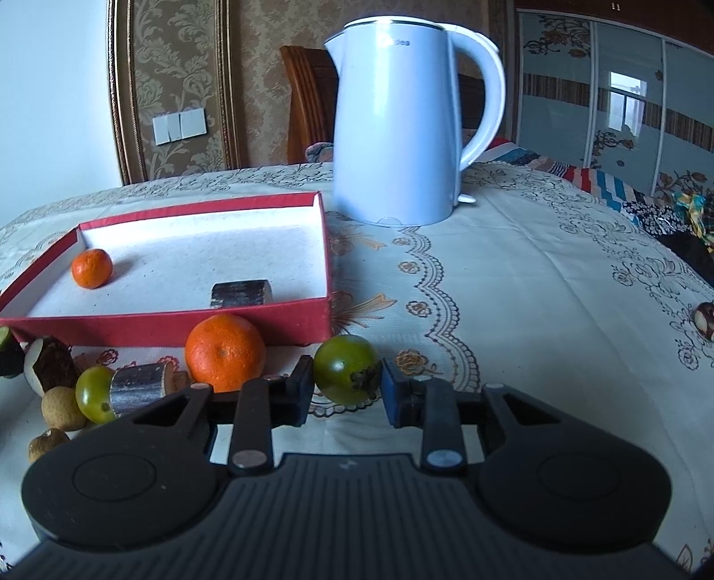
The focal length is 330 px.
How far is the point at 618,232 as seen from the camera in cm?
35.7

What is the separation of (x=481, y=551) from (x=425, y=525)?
0.033ft

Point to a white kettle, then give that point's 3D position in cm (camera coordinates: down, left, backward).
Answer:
(397, 125), at (-16.2, -5.2, -31.4)

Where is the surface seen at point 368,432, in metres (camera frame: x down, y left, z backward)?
(0.072, -0.010, -0.147)

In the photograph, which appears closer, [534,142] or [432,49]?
[432,49]

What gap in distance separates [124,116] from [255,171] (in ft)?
1.88

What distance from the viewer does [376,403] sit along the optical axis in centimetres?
16.2

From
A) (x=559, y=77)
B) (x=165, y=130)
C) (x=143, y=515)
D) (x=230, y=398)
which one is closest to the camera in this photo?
(x=143, y=515)

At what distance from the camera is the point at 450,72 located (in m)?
0.30

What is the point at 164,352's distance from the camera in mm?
192

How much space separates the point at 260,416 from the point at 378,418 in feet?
0.31

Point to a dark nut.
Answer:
[705, 316]

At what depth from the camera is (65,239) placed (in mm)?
294

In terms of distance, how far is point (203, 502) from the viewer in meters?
0.04

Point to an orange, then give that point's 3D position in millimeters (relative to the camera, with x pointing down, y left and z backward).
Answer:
[225, 352], at (34, 59, -153)

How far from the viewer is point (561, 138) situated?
104.05 inches

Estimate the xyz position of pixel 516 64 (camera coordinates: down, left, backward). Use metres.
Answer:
(-2.183, -1.699, -2.490)

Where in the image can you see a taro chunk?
(49, 368)

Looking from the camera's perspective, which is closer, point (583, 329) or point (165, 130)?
point (583, 329)

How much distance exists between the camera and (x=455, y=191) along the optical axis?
1.230 ft

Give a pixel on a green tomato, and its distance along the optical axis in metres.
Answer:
(347, 368), 0.130 metres

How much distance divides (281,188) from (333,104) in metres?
0.88
